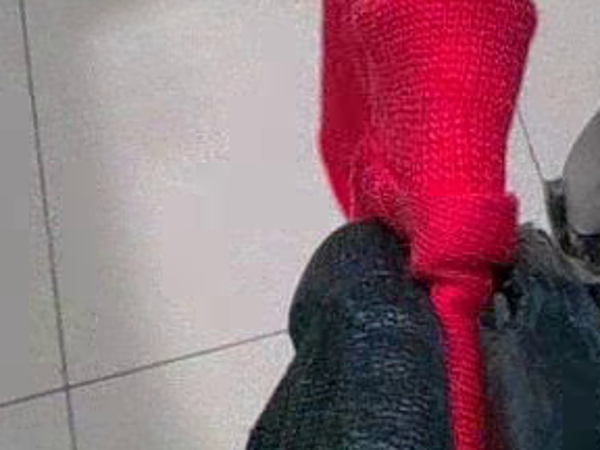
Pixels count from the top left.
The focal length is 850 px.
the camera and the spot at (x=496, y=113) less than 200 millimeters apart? yep
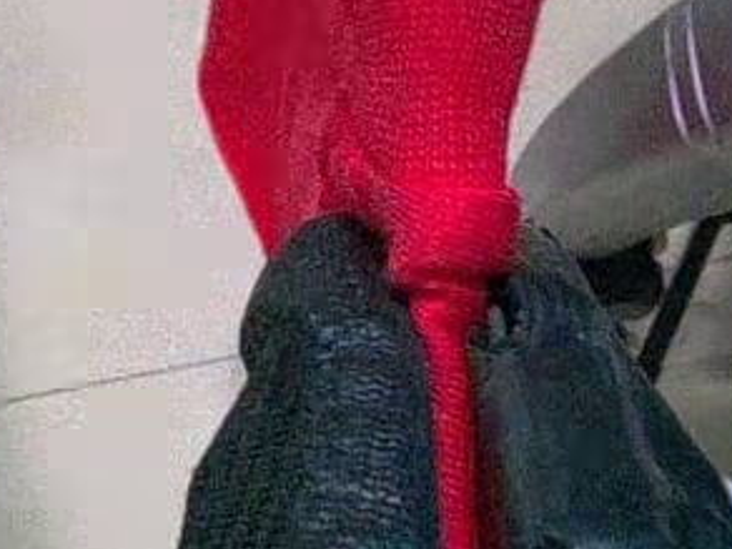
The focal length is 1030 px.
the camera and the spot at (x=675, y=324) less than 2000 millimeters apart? yep
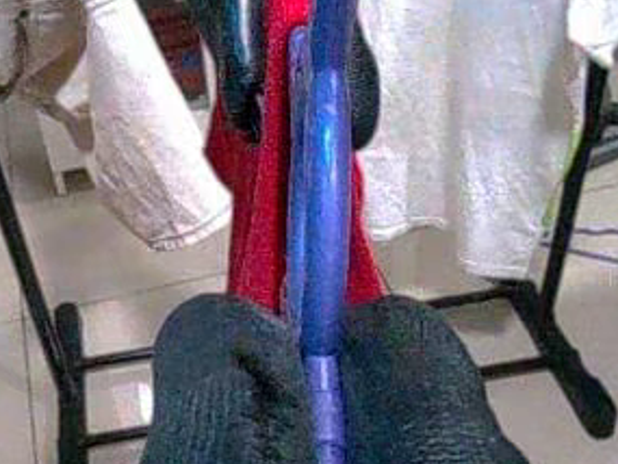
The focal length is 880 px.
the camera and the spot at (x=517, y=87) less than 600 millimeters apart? nope
